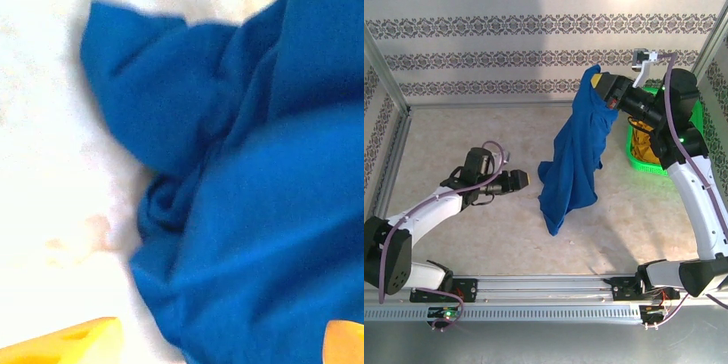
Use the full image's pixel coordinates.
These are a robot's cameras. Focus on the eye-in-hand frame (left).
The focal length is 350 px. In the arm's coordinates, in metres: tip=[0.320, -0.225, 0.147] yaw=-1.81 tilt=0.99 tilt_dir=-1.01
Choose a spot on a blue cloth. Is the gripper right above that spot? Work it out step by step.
Blue cloth: pixel (315, 207)
Spot straight below the gripper: (43, 305)
Offset right in the picture ≈ 0.080 m
Offset up in the picture ≈ 0.048 m
Picture right, in the arm's axes = (cos(yaw), sin(yaw)) = (cos(-1.81), sin(-1.81)) = (-0.237, -0.972)
Picture up, in the arm's axes = (-sin(yaw), cos(yaw)) = (0.972, -0.237)
Move = offset right × picture right + offset up × picture up = 0.080 × (-0.237, -0.972) + 0.048 × (0.972, -0.237) = (0.028, -0.089) m
Goal = tip + move = (0.320, -0.225) + (0.028, -0.089) = (0.348, -0.314) m
Length of the move = √(0.028² + (-0.089)²) = 0.093 m
Lined up (within 0.02 m)? 0.093 ≥ 0.02, so no
